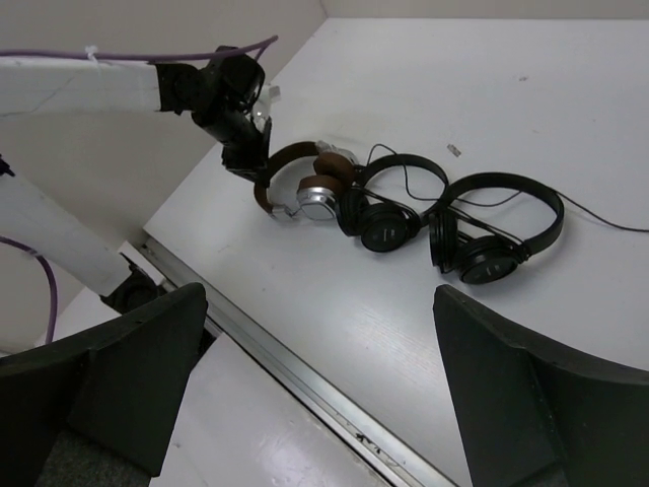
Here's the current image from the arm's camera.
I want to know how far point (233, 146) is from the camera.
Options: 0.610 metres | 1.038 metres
0.610 metres
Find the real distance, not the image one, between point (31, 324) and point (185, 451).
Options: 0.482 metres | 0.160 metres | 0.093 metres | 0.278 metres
0.482 metres
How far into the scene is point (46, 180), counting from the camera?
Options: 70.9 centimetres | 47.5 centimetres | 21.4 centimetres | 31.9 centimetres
70.9 centimetres
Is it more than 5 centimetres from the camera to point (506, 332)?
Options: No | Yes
Yes
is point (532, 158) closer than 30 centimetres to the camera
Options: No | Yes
No
